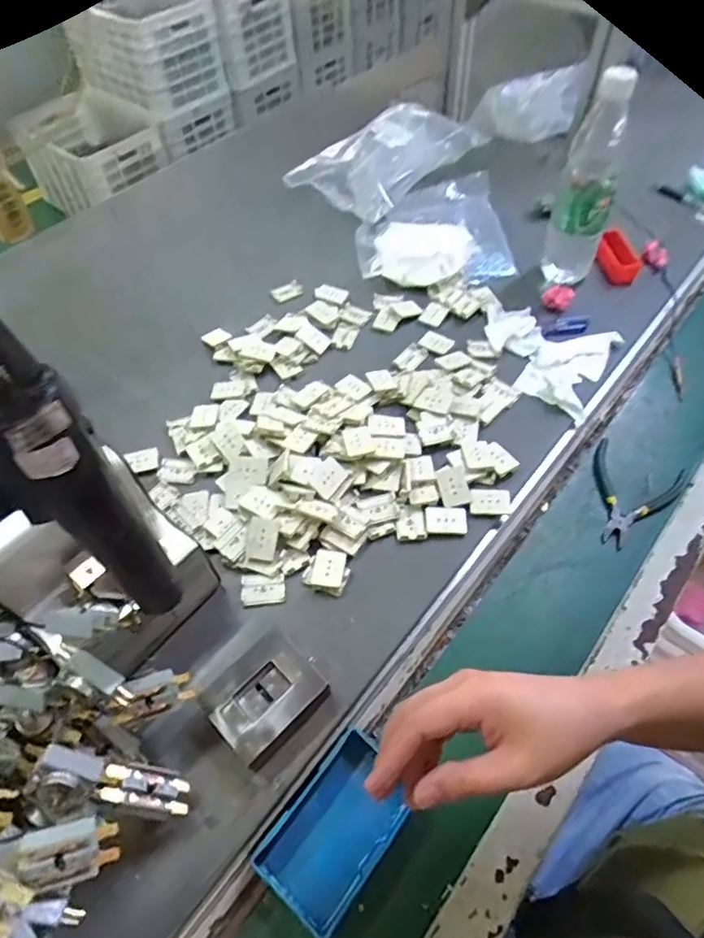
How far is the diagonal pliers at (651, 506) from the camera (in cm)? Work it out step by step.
Edges: (603, 543), (692, 470)
True size across the view: about 11.9 cm
Size in pixels = sqrt((692 - 603)^2 + (543 - 470)^2) = 115 px
Focal length: about 550 px
Depth = focal length * true size / size in pixels = 550 * 11.9 / 115 = 56.9 cm
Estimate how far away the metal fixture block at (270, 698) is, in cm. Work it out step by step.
Edges: (219, 734), (307, 658)
True size across the view: about 9.0 cm
Size in pixels = sqrt((307 - 219)^2 + (734 - 658)^2) = 116 px
Depth = focal length * true size / size in pixels = 550 * 9.0 / 116 = 42.7 cm
